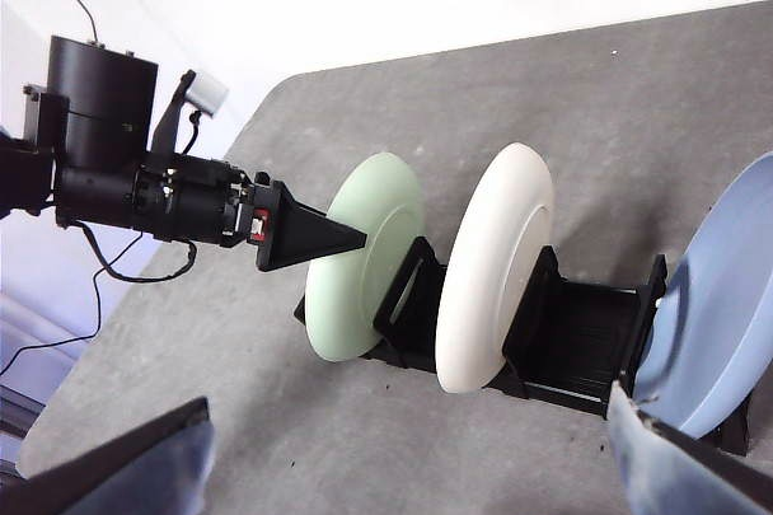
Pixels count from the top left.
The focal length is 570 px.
### Tell me which way, left or right, the TCP should go for the white plate at x=504, y=234.
right

### For alignment with the green plate at x=376, y=200, is a left correction of the hand required? (Y/N)
Y

### From the jaws, how far left or right is the blue plate at x=727, y=308?
right 211 mm

### Find the depth of the white plate at x=504, y=234.
367 mm

